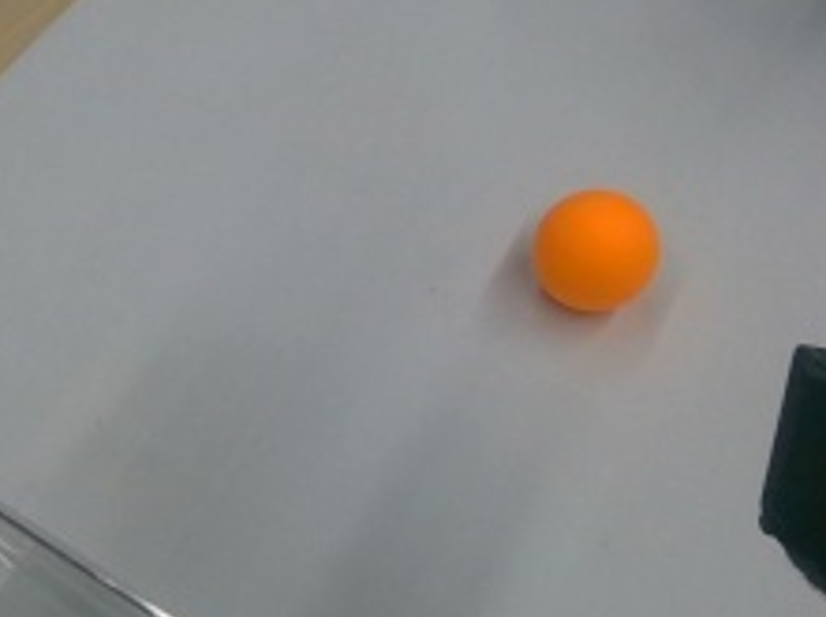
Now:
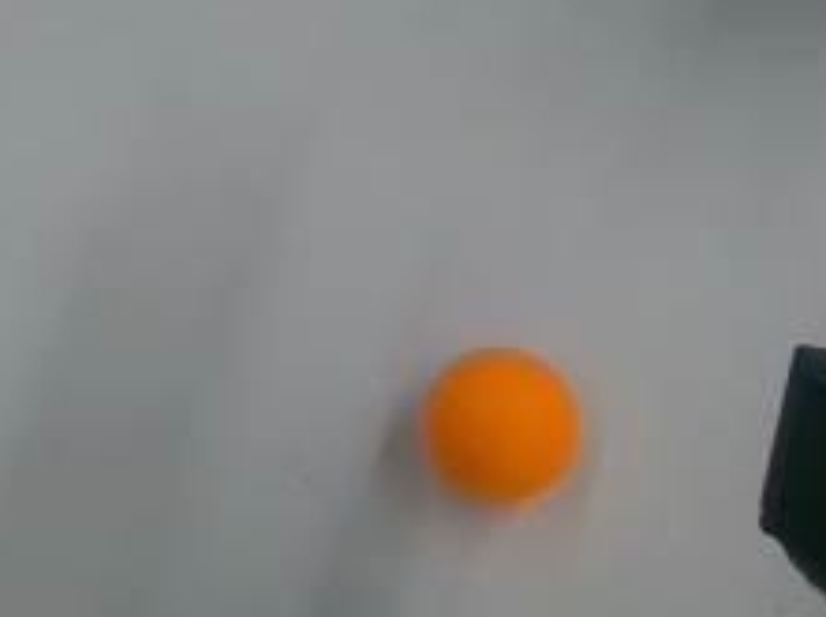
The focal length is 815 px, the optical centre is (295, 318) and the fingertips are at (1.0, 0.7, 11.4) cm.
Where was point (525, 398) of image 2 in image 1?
[616, 227]
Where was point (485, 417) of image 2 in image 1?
[582, 241]
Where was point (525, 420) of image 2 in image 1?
[614, 245]
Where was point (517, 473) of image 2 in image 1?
[604, 286]
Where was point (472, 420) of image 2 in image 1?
[571, 243]
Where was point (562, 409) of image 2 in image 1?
[647, 239]
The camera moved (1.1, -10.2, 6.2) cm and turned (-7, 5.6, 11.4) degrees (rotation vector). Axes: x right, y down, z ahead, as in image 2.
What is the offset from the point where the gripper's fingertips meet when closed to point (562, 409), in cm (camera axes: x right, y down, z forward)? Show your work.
Same point in image 1: (647, 239)
Lens distortion: small
Corrected for the turn = (647, 239) rotated by (7, -5.6, -11.4) degrees = (532, 82)
Shift in y = 82 − 409 = -327 px
Pixels from centre = 82 − 318 = -236 px
Depth = (focal length × move down − pixels from centre × move ahead) / shift = (815 × (-10.2) − (-236) × 6.2) / (-327) = (-8313 − (-1463.2)) / (-327) = -6849.8 / (-327) = 20.9 cm
Right of the camera = (x − centre x) × depth / focal length = (562 − 295) × 20.9 / 815 = 6.8 cm
Down from the camera = (y − centre y) × depth / focal length = (409 − 318) × 20.9 / 815 = 2.3 cm
Offset = (right, down, depth) − fingertips = (6.8, 2.3, 20.9) − (1.0, 0.7, 11.4) = (5.8, 1.6, 9.5) cm
Between the fingers? no
